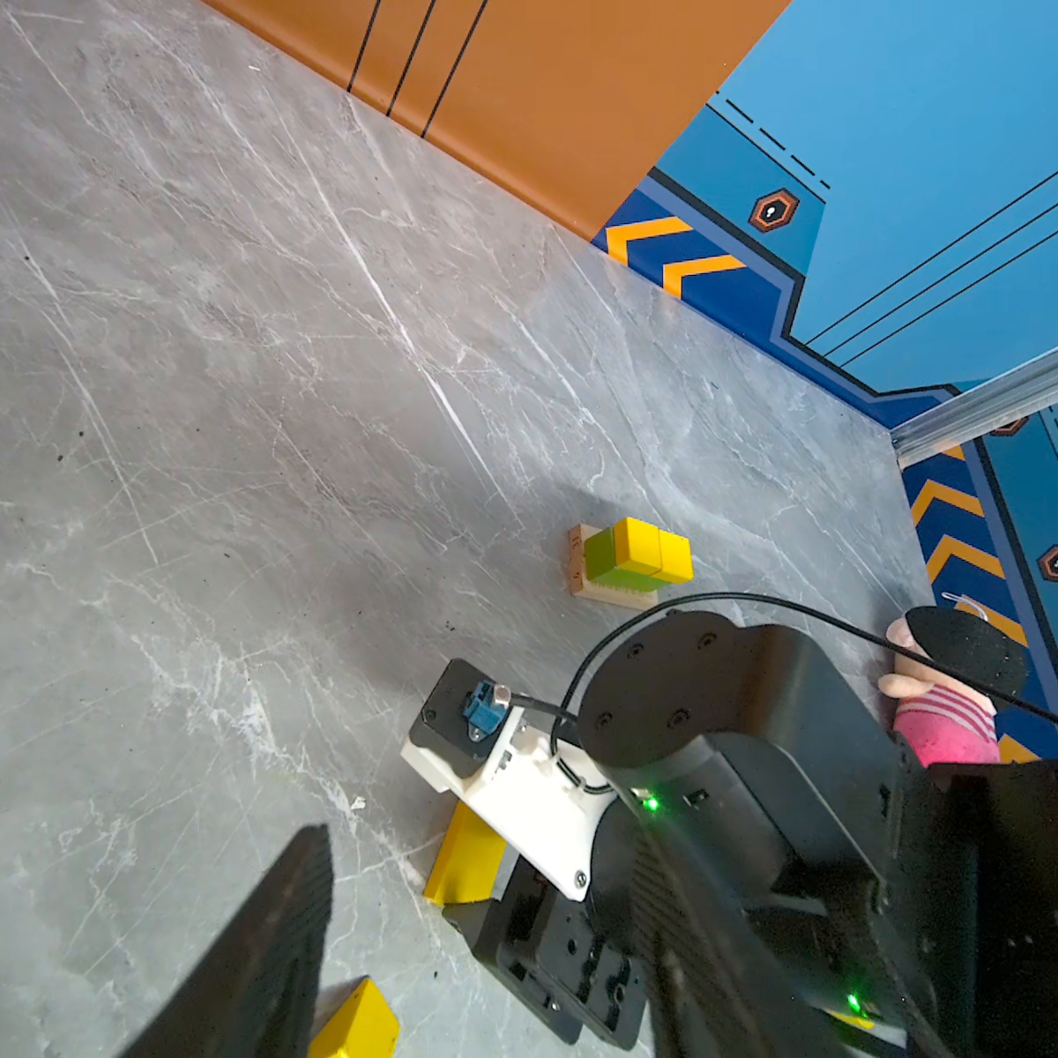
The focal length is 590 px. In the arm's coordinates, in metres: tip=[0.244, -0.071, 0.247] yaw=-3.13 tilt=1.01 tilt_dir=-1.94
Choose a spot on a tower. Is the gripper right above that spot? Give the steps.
Tower: pixel (631, 562)
Where the gripper would land: (224, 834)
Gap right in the image ≈ 0.222 m
Gap up in the image ≈ 0.151 m
Image right, in the arm's axes = (cos(yaw), sin(yaw)) = (cos(-3.13), sin(-3.13)) = (-1.000, -0.012)
Image up, in the arm's axes = (-sin(yaw), cos(yaw)) = (0.012, -1.000)
Move = gap right × image right + gap up × image up = 0.222 × (-1.000, -0.012) + 0.151 × (0.012, -1.000) = (-0.220, -0.154) m
Goal = tip + move = (0.244, -0.071) + (-0.220, -0.154) = (0.024, -0.225) m
Length of the move = √((-0.220)² + (-0.154)²) = 0.269 m
Lined up (within 0.02 m)? 0.269 ≥ 0.02, so no
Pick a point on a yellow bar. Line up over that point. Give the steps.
Yellow bar: pixel (465, 856)
Where the gripper would land: (224, 834)
Gap right in the image ≈ 0.120 m
Gap up in the image ≈ -0.011 m
Image right, in the arm's axes = (cos(yaw), sin(yaw)) = (cos(-3.13), sin(-3.13)) = (-1.000, -0.012)
Image up, in the arm's axes = (-sin(yaw), cos(yaw)) = (0.012, -1.000)
Move = gap right × image right + gap up × image up = 0.120 × (-1.000, -0.012) + (-0.011) × (0.012, -1.000) = (-0.120, 0.010) m
Goal = tip + move = (0.244, -0.071) + (-0.120, 0.010) = (0.124, -0.061) m
Length of the move = √((-0.120)² + 0.010²) = 0.120 m
Lined up before the move (within 0.02 m)? 0.120 ≥ 0.02, so no
